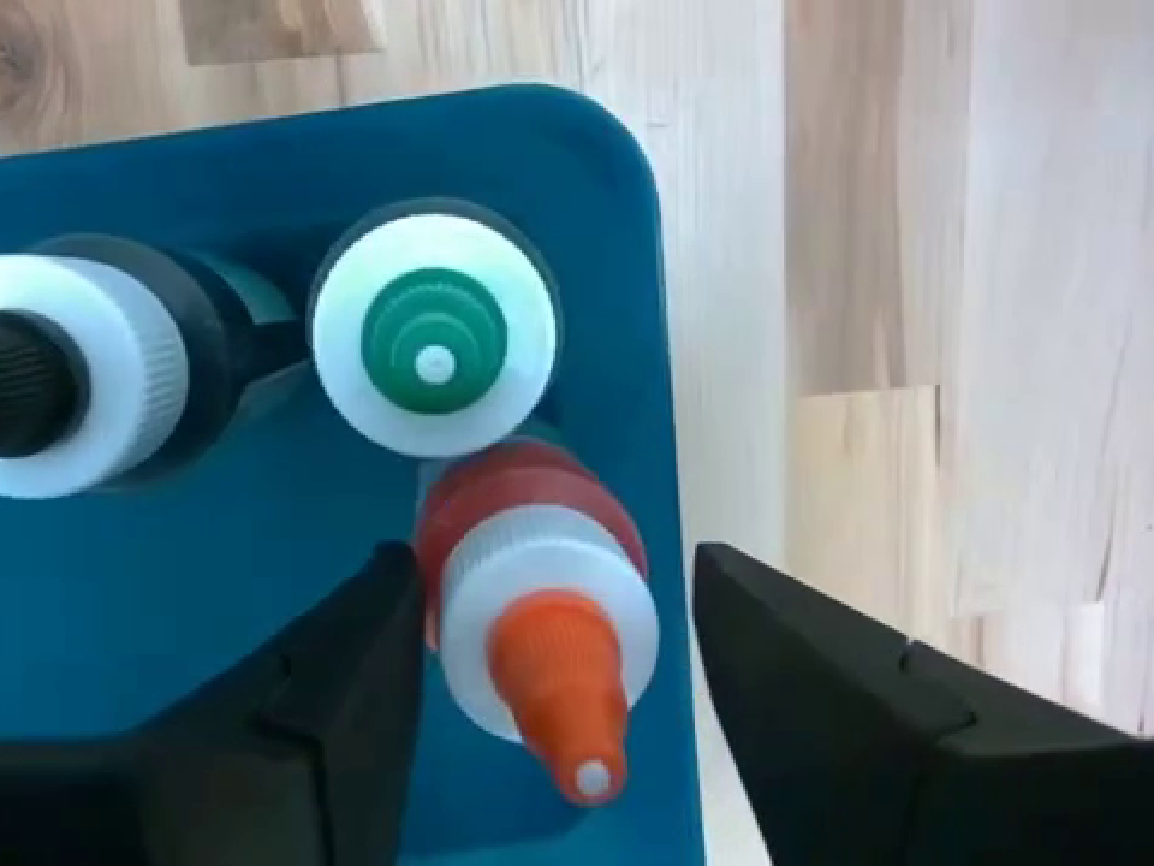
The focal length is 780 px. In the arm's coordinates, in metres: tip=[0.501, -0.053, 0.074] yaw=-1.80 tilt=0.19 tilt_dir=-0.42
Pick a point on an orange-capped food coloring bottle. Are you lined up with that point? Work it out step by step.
Orange-capped food coloring bottle: at (527, 544)
Spot straight below the gripper: (560, 569)
Gap right in the picture ≈ -0.006 m
Gap up in the picture ≈ 0.010 m
Picture right, in the arm's axes = (cos(yaw), sin(yaw)) = (cos(-1.80), sin(-1.80)) = (-0.227, -0.974)
Picture up, in the arm's axes = (-sin(yaw), cos(yaw)) = (0.974, -0.227)
Move = gap right × picture right + gap up × picture up = -0.006 × (-0.227, -0.974) + 0.010 × (0.974, -0.227) = (0.011, 0.004) m
New position = tip + move = (0.501, -0.053) + (0.011, 0.004) = (0.512, -0.049) m
Distance to move = √(0.011² + 0.004²) = 0.012 m
Lined up (within 0.02 m)? 0.012 < 0.02, so yes
